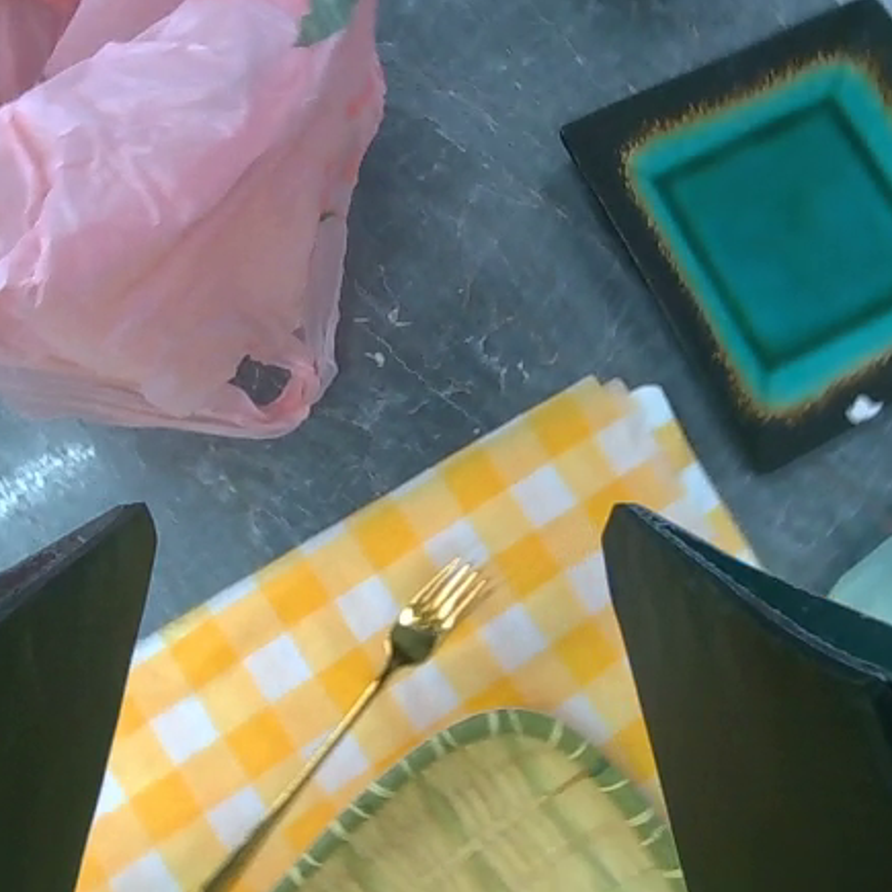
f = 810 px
Tell me the name of whichever is farther from the gripper's fingertips, the square green plate at (827, 242) or the fork at (458, 587).
=> The square green plate
would the fork at (458, 587) travel farther from the camera or closer to it on its way to the pink bag at (48, 160)?
=> Closer
Is the square green plate at (827, 242) to the right of the pink bag at (48, 160) or to the left of it, in the image?
=> Right
